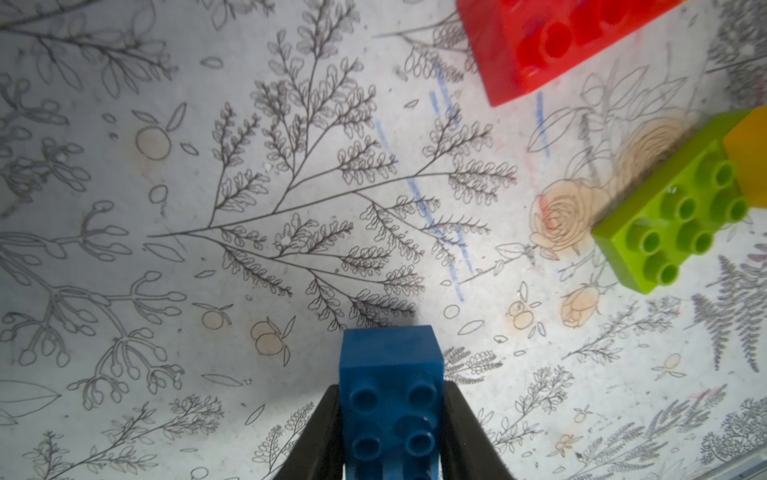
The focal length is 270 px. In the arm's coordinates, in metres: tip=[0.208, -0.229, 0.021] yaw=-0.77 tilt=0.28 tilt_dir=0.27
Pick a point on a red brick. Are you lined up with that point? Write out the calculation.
Red brick: at (548, 41)
Where the gripper would land: (388, 394)
Offset right in the image ≈ 0.039 m
Offset up in the image ≈ 0.101 m
Image right, in the arm's axes = (cos(yaw), sin(yaw)) = (cos(-0.77), sin(-0.77)) = (0.718, -0.696)
Image up, in the arm's axes = (-sin(yaw), cos(yaw)) = (0.696, 0.718)
Move = offset right × image right + offset up × image up = 0.039 × (0.718, -0.696) + 0.101 × (0.696, 0.718) = (0.098, 0.045) m
Target = tip + move = (0.208, -0.229) + (0.098, 0.045) = (0.306, -0.184) m
Distance to move = √(0.098² + 0.045²) = 0.108 m
Lined up (within 0.02 m)? 0.108 ≥ 0.02, so no
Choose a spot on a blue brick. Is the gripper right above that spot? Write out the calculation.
Blue brick: at (390, 361)
Where the gripper would land: (388, 394)
Offset right in the image ≈ -0.001 m
Offset up in the image ≈ 0.020 m
Image right, in the arm's axes = (cos(yaw), sin(yaw)) = (cos(-0.77), sin(-0.77)) = (0.718, -0.696)
Image up, in the arm's axes = (-sin(yaw), cos(yaw)) = (0.696, 0.718)
Move = offset right × image right + offset up × image up = -0.001 × (0.718, -0.696) + 0.020 × (0.696, 0.718) = (0.013, 0.015) m
Target = tip + move = (0.208, -0.229) + (0.013, 0.015) = (0.221, -0.214) m
Distance to move = √(0.013² + 0.015²) = 0.01985 m
Lined up (within 0.02 m)? 0.01985 < 0.02, so yes
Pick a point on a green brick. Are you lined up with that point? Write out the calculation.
Green brick: at (672, 217)
Where the gripper would land: (388, 394)
Offset right in the image ≈ 0.101 m
Offset up in the image ≈ 0.056 m
Image right, in the arm's axes = (cos(yaw), sin(yaw)) = (cos(-0.77), sin(-0.77)) = (0.718, -0.696)
Image up, in the arm's axes = (-sin(yaw), cos(yaw)) = (0.696, 0.718)
Move = offset right × image right + offset up × image up = 0.101 × (0.718, -0.696) + 0.056 × (0.696, 0.718) = (0.111, -0.030) m
Target = tip + move = (0.208, -0.229) + (0.111, -0.030) = (0.319, -0.259) m
Distance to move = √(0.111² + (-0.030)²) = 0.115 m
Lined up (within 0.02 m)? 0.115 ≥ 0.02, so no
